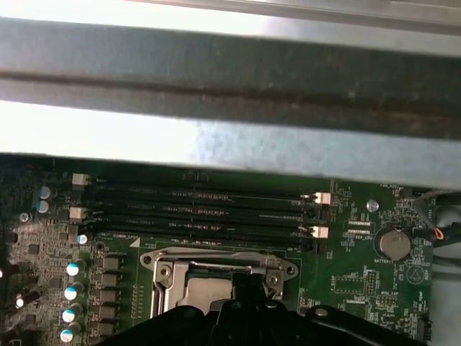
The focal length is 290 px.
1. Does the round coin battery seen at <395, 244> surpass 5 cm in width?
no
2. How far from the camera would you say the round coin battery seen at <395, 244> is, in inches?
7.2 in
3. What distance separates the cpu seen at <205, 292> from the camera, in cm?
17.9 cm
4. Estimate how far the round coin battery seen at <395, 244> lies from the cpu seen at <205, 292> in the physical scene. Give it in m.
0.126 m
